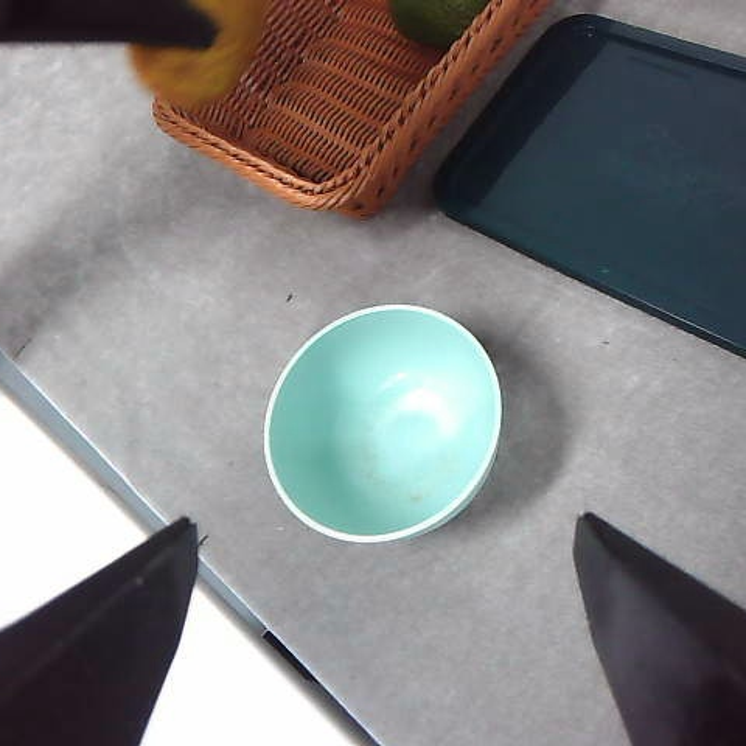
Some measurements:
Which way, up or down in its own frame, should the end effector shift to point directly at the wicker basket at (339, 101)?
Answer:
Up.
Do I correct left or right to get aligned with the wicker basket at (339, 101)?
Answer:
Left.
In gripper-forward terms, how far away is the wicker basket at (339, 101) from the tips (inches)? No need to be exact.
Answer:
Around 17in.
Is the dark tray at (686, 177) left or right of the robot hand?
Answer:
Right.
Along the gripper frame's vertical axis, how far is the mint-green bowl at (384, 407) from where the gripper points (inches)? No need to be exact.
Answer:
4in down.
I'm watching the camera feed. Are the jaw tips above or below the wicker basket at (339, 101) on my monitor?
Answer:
Below.
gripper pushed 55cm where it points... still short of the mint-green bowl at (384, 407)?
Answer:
No.
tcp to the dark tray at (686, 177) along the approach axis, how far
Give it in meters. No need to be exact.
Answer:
Around 0.30m.
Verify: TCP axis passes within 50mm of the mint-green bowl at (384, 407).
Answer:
No.
